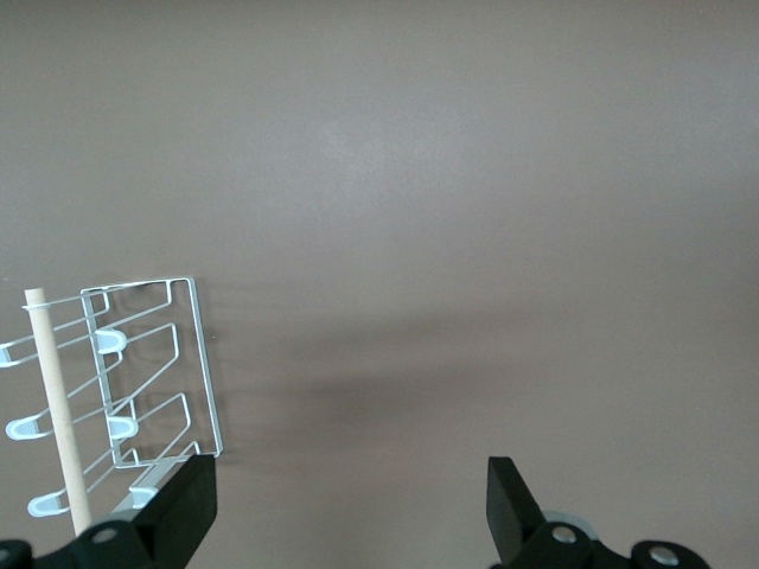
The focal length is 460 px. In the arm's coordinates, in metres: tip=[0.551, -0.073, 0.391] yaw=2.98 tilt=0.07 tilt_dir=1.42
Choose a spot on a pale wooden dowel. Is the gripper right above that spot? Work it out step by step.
Pale wooden dowel: at (36, 295)
Going straight down, the gripper lands at: (374, 290)
Offset right in the image ≈ -0.269 m
Offset up in the image ≈ 0.030 m
Image right, in the arm's axes = (cos(yaw), sin(yaw)) = (cos(2.98), sin(2.98)) = (-0.987, 0.161)
Image up, in the arm's axes = (-sin(yaw), cos(yaw)) = (-0.161, -0.987)
Move = offset right · image right + offset up · image up = -0.269 · (-0.987, 0.161) + 0.030 · (-0.161, -0.987) = (0.261, -0.073) m
New position = tip + move = (0.551, -0.073) + (0.261, -0.073) = (0.812, -0.146) m
Length of the move = √(0.261² + (-0.073)²) = 0.271 m
Lined up (within 0.02 m)? 0.271 ≥ 0.02, so no
